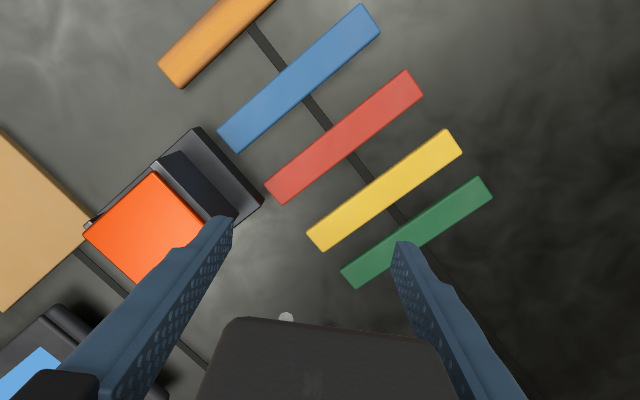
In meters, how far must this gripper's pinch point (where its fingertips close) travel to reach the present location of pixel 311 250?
0.21

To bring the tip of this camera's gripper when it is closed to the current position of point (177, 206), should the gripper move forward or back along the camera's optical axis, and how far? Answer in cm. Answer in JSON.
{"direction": "forward", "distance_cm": 10.2}

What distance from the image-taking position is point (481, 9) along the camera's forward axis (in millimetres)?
298

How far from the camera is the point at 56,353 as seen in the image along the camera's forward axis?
14.77 inches

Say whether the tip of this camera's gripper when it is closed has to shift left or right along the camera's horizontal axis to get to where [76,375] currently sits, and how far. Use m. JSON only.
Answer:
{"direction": "left", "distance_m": 0.046}

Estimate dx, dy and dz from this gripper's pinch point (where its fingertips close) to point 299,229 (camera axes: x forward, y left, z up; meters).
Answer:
(0.200, 0.020, -0.011)

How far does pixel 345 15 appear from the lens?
0.29m

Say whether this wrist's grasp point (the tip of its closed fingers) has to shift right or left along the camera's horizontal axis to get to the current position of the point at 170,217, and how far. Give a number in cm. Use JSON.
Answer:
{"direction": "left", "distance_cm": 12.0}

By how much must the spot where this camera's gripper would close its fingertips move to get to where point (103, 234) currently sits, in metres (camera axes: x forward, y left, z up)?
(0.111, 0.179, -0.007)

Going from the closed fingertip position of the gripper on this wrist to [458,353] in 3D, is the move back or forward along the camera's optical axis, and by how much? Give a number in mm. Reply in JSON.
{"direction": "back", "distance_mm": 73}

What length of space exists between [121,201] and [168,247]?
0.05 m

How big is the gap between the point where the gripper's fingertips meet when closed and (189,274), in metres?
0.07

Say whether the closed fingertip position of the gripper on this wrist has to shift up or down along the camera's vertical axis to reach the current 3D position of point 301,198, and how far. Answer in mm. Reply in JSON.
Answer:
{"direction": "up", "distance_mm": 24}

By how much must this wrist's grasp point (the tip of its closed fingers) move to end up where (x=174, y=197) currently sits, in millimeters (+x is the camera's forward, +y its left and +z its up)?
(100, 114, 24)

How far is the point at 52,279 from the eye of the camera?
1.285 ft

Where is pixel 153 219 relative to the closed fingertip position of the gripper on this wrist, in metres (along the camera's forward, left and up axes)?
(0.106, 0.134, 0.006)

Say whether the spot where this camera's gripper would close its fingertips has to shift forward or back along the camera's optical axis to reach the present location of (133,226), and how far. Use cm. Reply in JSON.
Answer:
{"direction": "forward", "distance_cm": 10.8}

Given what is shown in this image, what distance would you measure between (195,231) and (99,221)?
79 mm

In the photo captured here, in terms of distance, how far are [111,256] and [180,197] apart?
84 mm

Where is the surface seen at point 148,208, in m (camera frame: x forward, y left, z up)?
(0.270, 0.140, -0.007)
